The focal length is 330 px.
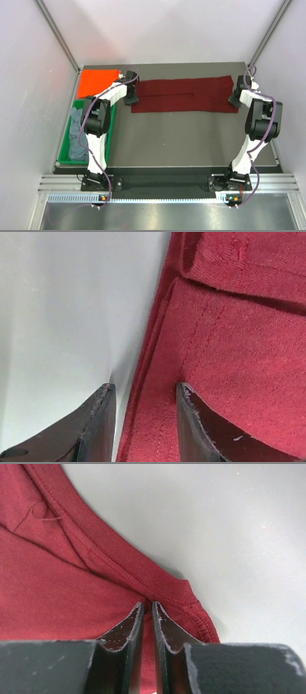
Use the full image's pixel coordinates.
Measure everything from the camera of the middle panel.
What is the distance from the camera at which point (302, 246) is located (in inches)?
4.85

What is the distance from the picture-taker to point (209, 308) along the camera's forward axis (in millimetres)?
134

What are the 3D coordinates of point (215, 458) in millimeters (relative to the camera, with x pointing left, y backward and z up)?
(-13, -69, -23)

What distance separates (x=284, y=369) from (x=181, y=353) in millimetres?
47

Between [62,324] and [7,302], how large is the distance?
24 millimetres

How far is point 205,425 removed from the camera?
0.094 m

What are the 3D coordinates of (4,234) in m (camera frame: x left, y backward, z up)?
(0.056, -0.122, 0.043)

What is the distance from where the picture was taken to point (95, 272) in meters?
0.130

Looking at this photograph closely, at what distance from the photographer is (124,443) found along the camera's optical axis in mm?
162

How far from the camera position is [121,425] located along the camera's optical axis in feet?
0.526

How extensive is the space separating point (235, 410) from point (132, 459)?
2.30 inches

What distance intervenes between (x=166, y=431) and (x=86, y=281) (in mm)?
81

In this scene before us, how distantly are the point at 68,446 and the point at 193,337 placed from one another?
78 mm

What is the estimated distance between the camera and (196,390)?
5.92 inches

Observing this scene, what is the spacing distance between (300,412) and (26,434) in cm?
13.5

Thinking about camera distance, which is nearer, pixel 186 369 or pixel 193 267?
pixel 193 267

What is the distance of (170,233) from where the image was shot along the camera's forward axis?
0.124 meters

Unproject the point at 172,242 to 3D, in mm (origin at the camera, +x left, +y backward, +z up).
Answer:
(-7, -124, 39)

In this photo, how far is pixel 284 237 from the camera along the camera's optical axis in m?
0.121

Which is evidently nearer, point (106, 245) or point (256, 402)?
point (106, 245)

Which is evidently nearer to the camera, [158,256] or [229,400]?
[158,256]
